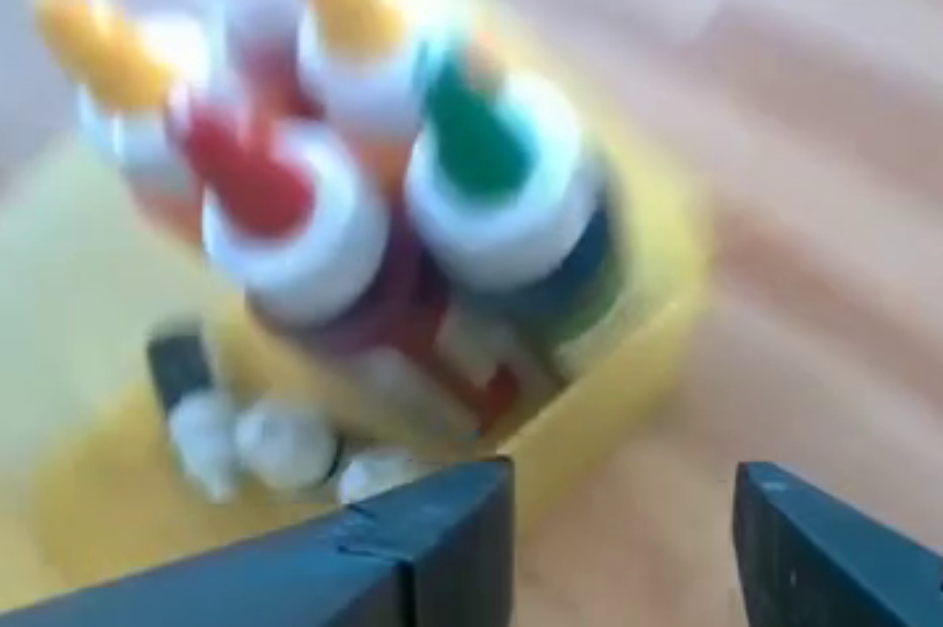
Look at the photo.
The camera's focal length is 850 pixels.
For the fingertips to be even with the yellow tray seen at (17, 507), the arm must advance 11.1 centimetres.
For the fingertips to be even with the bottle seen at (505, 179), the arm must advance 5.0 centimetres.
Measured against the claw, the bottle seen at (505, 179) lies left.
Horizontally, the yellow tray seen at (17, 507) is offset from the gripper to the left.
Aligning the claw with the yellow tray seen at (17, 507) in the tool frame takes 16.2 centimetres to the left and 7.0 centimetres down.
